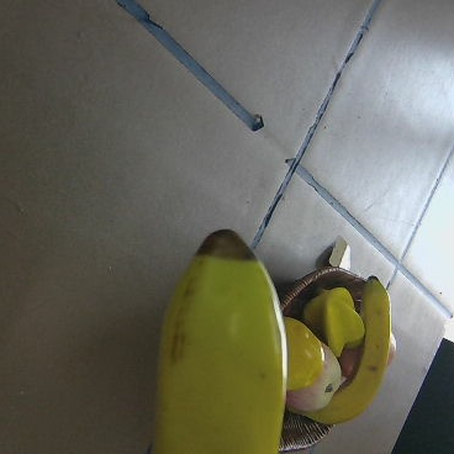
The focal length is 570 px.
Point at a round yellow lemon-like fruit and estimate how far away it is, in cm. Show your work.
Location: (305, 348)
Endpoints: (303, 324), (306, 386)
Size in the image = sqrt((306 - 303)**2 + (386 - 324)**2) = 62 px
Physical size ~ 6.1 cm
Distance from the camera = focal length * physical size / size in the image = 570 * 6.1 / 62 = 56.1 cm
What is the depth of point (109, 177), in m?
0.439
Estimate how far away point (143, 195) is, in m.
0.471
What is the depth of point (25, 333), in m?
0.424
